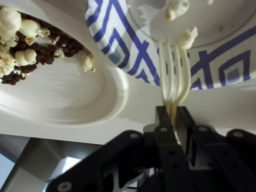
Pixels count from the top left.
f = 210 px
the plate near (77, 90)–pixel (39, 22) distance: 11.0 centimetres
the plate near (77, 90) depth value: 28.0 centimetres
the patterned bowl near (237, 62) ↔ the pale fork near (179, 94) distance: 5.2 centimetres
nearer item, pixel (91, 163) vs the patterned bowl near (237, 62): pixel (91, 163)
pixel (106, 151)–pixel (126, 31) distance: 11.0 centimetres
pixel (39, 22) depth (from camera): 18.7 centimetres
